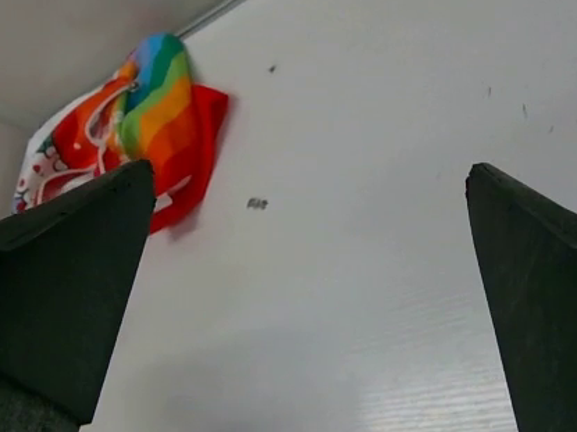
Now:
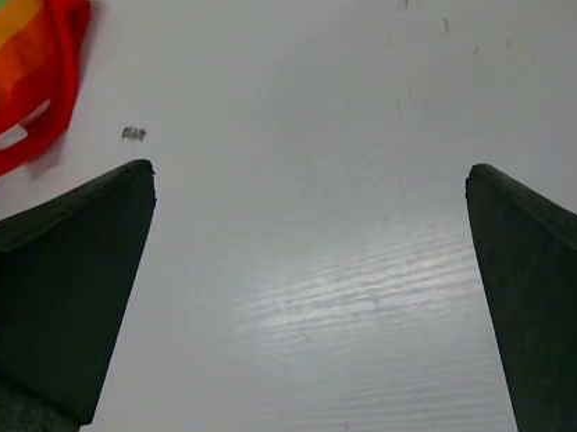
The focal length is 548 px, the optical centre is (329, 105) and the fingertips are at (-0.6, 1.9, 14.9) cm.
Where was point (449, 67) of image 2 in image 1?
[527, 144]
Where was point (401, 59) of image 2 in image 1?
[484, 138]
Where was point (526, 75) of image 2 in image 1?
out of view
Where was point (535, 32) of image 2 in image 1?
out of view
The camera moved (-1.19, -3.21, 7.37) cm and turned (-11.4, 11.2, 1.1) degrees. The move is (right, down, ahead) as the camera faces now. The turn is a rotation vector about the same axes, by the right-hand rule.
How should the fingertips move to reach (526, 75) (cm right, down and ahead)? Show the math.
Same point in image 1: out of view, so can't triangulate
Depth by eye ≈ 34.4 cm
Right of the camera = (x − centre x) × depth / focal length = (526 − 329) × 34.4 / 548 = 12.4 cm
Down from the camera = (y − centre y) × depth / focal length = (75 − 105) × 34.4 / 548 = -1.9 cm
Offset = (right, down, depth) − fingertips = (12.4, -1.9, 34.4) − (-0.6, 1.9, 14.9) = (13.0, -3.8, 19.5) cm
Between the fingers? no
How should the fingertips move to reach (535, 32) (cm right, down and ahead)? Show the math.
Same point in image 1: out of view, so can't triangulate
Depth by eye ≈ 34.9 cm
Right of the camera = (x − centre x) × depth / focal length = (535 − 329) × 34.9 / 548 = 13.1 cm
Down from the camera = (y − centre y) × depth / focal length = (32 − 105) × 34.9 / 548 = -4.6 cm
Offset = (right, down, depth) − fingertips = (13.1, -4.6, 34.9) − (-0.6, 1.9, 14.9) = (13.7, -6.5, 20.0) cm
Between the fingers? no
